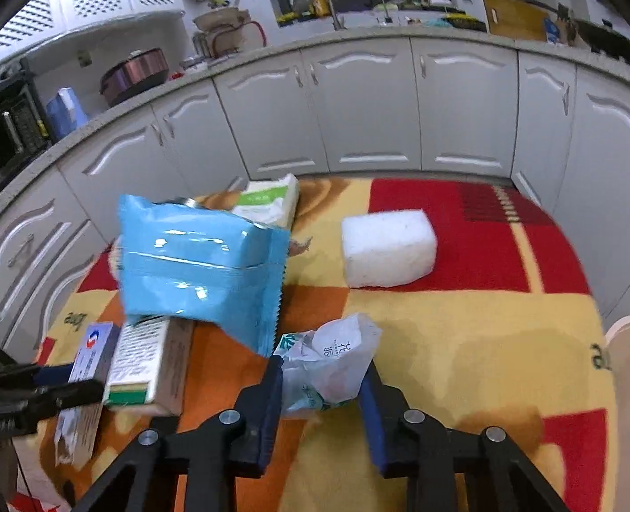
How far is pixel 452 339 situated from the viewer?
13.3 cm

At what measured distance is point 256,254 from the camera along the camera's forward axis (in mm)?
130

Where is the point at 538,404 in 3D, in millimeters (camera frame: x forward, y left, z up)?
(90, -116, -71)

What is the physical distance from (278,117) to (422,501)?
1392 mm

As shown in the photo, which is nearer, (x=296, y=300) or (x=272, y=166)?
(x=296, y=300)

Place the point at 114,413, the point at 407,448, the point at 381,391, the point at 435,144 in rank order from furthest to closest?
the point at 435,144
the point at 114,413
the point at 381,391
the point at 407,448

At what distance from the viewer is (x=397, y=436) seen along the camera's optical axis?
0.215ft

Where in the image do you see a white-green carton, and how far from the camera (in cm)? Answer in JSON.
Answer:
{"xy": [268, 200], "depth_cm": 24.5}

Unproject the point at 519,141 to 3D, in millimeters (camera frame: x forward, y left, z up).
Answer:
(906, -904, 561)

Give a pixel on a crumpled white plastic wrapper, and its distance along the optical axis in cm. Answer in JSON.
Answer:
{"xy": [331, 362], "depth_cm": 10.2}

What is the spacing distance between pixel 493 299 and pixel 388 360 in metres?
0.08

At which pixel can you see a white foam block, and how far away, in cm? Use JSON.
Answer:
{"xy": [389, 247], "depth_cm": 15.7}

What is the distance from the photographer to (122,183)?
2.360 feet

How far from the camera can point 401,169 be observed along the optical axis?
1.26 meters

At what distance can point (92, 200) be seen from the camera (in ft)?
2.01

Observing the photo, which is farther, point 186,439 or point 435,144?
point 435,144

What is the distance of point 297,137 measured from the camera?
1270mm

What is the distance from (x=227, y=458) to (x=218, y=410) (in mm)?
89

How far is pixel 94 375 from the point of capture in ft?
0.45

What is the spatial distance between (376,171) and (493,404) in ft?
4.33
